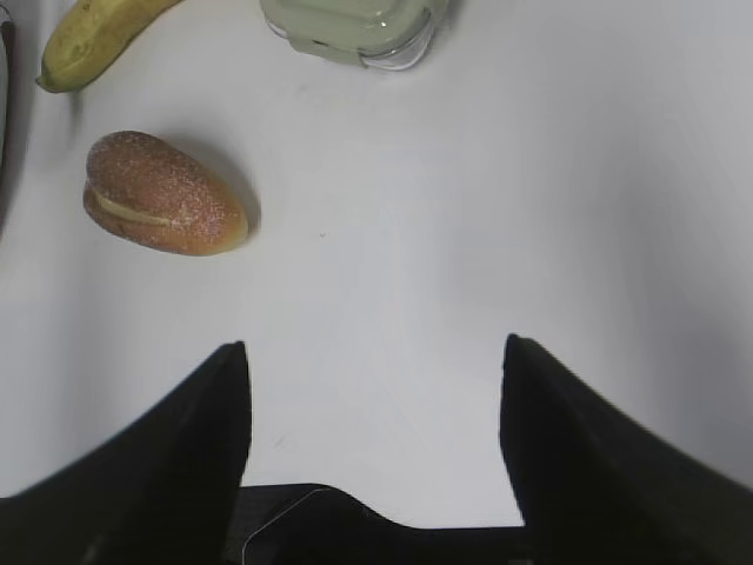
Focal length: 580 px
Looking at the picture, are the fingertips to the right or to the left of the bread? right
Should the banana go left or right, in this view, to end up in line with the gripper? right
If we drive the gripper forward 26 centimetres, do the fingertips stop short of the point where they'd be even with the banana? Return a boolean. True
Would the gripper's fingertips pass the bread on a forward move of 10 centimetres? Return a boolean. False
